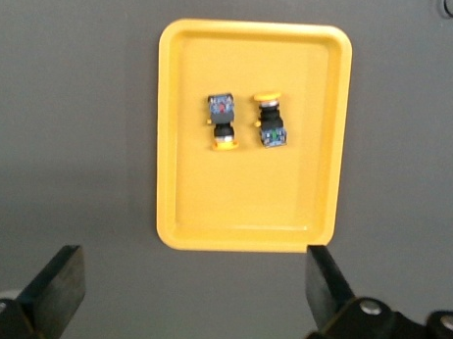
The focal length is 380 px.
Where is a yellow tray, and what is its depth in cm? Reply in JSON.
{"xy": [252, 197], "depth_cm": 58.7}
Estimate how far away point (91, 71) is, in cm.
55.0
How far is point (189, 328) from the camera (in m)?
0.63
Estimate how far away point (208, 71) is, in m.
0.55
